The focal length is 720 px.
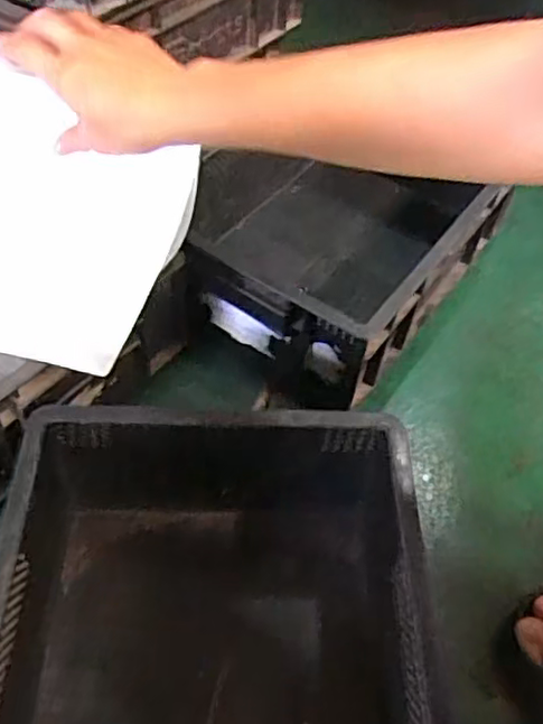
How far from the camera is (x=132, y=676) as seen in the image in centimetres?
48.8

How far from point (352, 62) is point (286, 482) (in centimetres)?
32.4

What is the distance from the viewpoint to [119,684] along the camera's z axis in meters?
0.48

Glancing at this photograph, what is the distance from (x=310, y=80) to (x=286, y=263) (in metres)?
0.35

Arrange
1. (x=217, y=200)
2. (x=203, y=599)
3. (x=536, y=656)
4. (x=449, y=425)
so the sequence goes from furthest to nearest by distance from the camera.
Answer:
(x=217, y=200) → (x=449, y=425) → (x=203, y=599) → (x=536, y=656)

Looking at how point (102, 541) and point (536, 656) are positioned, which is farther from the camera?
point (102, 541)

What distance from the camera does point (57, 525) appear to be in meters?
0.54

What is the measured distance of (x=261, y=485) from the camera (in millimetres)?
567

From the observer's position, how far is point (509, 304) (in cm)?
71.9

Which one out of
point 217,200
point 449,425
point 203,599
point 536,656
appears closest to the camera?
point 536,656

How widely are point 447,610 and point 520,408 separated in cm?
19.4

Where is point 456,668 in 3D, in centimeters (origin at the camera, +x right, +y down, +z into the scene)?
(12.8, 21.0, 51.5)

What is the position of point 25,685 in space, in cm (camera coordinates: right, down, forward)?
(-15.7, 20.4, 47.4)

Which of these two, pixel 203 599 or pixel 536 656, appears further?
pixel 203 599

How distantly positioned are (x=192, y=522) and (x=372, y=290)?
302mm

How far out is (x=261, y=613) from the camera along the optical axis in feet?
1.71

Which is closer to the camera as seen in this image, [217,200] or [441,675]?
[441,675]

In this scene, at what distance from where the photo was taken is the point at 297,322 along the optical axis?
572 mm

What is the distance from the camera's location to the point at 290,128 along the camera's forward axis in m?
0.38

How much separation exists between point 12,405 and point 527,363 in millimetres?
455

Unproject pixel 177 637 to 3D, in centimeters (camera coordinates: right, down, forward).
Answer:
(-6.5, 18.7, 50.8)

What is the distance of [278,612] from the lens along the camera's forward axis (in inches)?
20.64

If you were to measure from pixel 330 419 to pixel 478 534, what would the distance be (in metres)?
0.17
